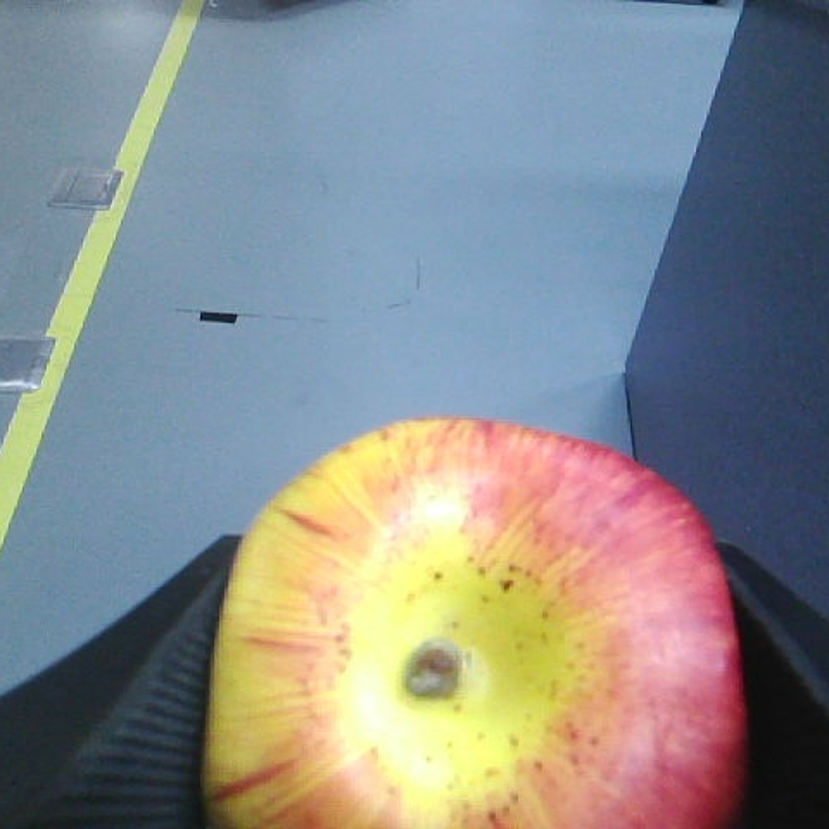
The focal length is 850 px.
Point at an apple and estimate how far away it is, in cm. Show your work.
Pixel: (475, 631)
Edge pixels: (220, 623), (733, 623)
Apparent span = 733 - 220 = 513 px
Actual span ≈ 6.3 cm
Distance from the camera = focal length × actual span / apparent span = 850 × 6.3 / 513 = 10.4 cm
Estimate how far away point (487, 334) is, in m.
1.536
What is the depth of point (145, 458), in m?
1.335
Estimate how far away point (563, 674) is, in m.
0.101
